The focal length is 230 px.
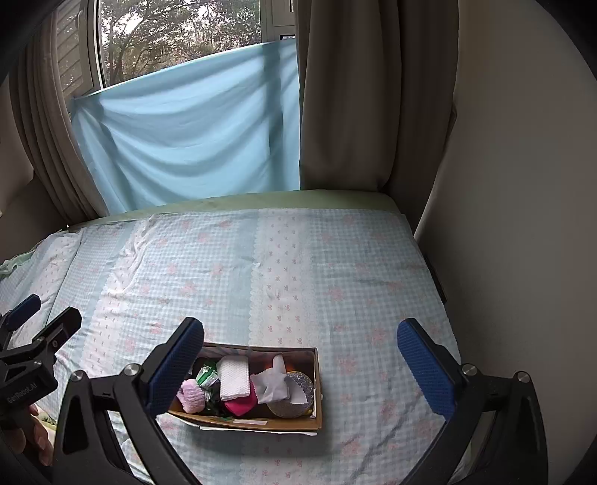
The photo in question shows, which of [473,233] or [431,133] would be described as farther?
[431,133]

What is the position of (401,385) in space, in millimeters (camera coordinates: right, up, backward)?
(245, -308, -437)

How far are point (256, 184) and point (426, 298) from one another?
94.7 centimetres

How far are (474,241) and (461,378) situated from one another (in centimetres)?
76.4

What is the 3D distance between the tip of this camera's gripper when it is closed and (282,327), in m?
0.457

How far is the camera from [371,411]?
1.331ft

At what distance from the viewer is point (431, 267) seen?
88.0 centimetres

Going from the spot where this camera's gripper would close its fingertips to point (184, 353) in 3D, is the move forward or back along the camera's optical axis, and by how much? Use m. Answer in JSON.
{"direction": "back", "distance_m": 0.040}

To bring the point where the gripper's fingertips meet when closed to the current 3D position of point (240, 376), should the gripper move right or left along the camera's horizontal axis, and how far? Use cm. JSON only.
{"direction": "left", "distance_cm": 12.0}

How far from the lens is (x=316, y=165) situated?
869mm

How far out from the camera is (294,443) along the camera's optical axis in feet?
1.205

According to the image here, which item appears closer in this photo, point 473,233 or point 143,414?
point 143,414

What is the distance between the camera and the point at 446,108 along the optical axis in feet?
1.869

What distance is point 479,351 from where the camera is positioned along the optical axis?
1.740 ft

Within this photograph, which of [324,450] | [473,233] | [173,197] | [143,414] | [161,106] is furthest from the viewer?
[173,197]

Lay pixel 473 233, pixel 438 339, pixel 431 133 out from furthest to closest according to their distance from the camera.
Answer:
pixel 431 133 > pixel 473 233 > pixel 438 339

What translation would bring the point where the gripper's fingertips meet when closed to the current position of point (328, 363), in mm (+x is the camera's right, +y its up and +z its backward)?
(70, -220, -364)

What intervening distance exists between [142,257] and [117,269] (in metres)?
0.128

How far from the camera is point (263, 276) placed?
2.166ft

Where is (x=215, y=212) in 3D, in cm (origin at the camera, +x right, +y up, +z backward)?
(-32.3, 16.5, -84.6)

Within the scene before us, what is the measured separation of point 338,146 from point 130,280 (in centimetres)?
90.9

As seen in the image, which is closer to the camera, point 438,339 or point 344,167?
point 438,339

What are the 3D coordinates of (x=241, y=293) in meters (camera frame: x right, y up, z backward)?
(-0.157, -0.110, -0.625)

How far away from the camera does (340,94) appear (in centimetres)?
63.2

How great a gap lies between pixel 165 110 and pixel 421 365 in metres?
1.196

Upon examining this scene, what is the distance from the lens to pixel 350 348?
1.685 feet

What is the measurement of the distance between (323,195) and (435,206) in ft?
1.583
